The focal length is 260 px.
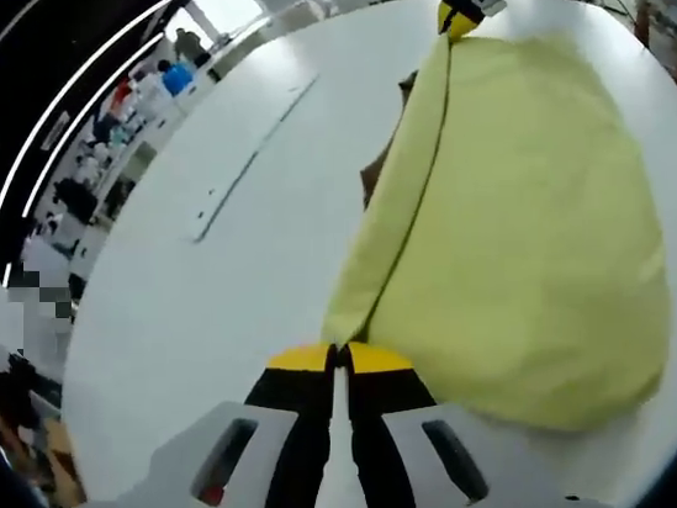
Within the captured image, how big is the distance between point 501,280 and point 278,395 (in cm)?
11.3

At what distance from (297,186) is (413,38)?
0.29 meters

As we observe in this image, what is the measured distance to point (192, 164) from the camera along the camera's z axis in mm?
381

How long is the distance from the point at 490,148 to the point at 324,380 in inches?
6.61

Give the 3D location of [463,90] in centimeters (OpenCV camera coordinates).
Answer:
(11.0, -14.0, 17.7)

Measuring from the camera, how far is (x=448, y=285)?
0.415ft

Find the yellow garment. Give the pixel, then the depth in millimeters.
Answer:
[522, 213], 120 millimeters

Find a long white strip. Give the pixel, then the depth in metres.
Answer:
[254,158], 0.280 metres

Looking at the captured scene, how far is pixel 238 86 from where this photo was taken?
501mm

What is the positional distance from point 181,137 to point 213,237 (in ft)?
1.57

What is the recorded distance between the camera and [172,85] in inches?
61.01

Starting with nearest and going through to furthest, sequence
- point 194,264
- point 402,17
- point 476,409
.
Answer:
1. point 476,409
2. point 194,264
3. point 402,17

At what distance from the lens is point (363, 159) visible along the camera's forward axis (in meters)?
0.20

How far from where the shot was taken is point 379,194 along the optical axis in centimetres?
15.5

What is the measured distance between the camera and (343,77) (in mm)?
285

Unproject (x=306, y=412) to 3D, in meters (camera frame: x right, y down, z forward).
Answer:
(-0.009, 0.048, 0.068)

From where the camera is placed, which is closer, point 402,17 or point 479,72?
point 479,72

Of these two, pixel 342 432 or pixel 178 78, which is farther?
pixel 178 78

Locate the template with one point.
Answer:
(374,178)

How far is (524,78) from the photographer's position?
15.1cm
